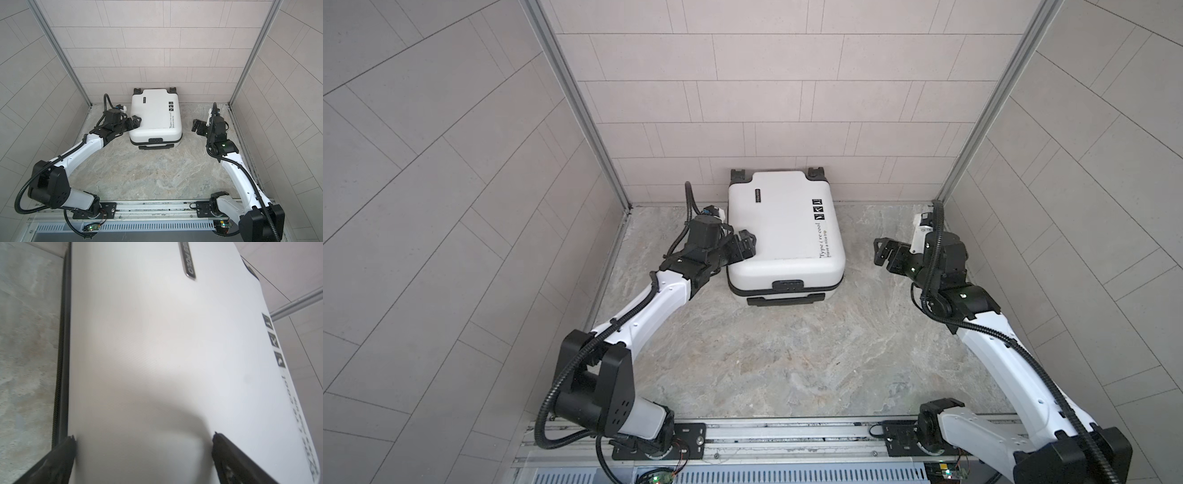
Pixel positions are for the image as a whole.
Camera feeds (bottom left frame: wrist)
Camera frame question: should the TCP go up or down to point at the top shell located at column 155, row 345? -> up
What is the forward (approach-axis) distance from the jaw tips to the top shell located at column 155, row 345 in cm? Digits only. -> 3.2
